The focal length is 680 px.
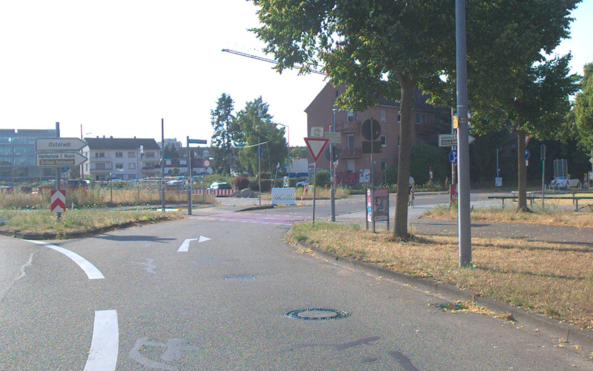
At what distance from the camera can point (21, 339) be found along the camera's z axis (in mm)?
6741

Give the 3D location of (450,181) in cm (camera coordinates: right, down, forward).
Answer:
(1561, -35, 6933)

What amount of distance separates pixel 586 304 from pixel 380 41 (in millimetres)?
6470

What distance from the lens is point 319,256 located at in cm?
1435

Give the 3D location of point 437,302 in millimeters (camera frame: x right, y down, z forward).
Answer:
(1790, 1417, 8704)

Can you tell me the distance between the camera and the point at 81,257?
14.5 meters

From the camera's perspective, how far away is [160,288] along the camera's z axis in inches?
402

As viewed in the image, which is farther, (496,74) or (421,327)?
(496,74)

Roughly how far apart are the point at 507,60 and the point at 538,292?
237 inches

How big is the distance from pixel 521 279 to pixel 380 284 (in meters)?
2.04

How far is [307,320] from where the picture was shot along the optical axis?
7567mm

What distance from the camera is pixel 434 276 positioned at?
397 inches

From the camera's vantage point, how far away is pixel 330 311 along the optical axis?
8.14 m

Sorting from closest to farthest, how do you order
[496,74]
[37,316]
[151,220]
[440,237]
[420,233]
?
[37,316] → [496,74] → [440,237] → [420,233] → [151,220]

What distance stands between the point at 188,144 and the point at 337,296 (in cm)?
2485

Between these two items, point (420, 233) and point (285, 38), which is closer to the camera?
point (285, 38)

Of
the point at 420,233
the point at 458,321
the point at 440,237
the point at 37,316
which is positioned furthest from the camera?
the point at 420,233

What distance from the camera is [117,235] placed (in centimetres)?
2093

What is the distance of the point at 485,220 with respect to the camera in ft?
75.2

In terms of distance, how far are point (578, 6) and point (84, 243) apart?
1319cm

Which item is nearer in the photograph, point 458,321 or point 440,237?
point 458,321

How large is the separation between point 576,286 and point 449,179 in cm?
7048

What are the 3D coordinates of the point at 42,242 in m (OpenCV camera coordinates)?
(-6.91, 1.47, 18.77)
